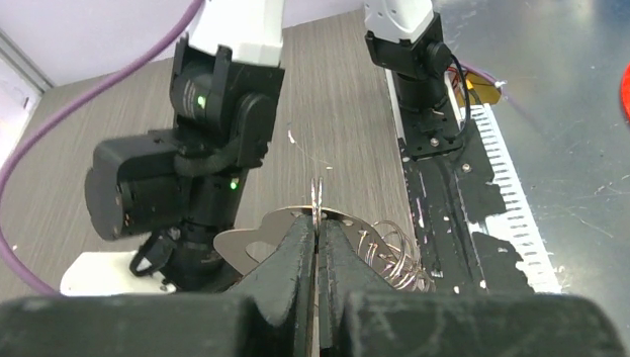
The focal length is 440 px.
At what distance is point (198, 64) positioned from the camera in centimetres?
32.4

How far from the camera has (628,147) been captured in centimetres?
48.8

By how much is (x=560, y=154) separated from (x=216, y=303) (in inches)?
22.09

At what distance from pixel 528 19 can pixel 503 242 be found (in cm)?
38.7

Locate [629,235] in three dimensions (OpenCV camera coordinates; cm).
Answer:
(31.8, 5.7, 43.3)

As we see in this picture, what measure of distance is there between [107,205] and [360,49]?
53.6cm

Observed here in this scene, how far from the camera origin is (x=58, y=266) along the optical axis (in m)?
0.628

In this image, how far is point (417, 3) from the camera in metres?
0.455

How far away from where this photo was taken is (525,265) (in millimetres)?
445

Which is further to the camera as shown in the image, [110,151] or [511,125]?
[511,125]

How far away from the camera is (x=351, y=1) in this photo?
0.806 m

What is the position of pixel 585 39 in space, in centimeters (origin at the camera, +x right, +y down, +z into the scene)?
(37.9, -19.5, 60.0)

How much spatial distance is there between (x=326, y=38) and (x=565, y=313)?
781 mm

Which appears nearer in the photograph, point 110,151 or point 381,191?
point 110,151

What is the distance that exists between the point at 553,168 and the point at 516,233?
0.098 meters

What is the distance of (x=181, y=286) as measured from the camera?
0.371 metres

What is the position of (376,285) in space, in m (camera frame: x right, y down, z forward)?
(0.012, 0.021, 0.086)

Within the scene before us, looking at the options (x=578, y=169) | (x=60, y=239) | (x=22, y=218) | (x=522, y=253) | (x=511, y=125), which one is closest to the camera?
(x=522, y=253)

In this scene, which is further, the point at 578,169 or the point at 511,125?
the point at 511,125

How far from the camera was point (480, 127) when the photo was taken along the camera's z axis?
561 millimetres

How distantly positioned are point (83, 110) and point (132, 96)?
109 millimetres

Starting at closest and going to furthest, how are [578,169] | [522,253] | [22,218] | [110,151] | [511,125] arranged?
[110,151] → [522,253] → [578,169] → [511,125] → [22,218]

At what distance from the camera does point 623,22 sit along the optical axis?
0.600 metres
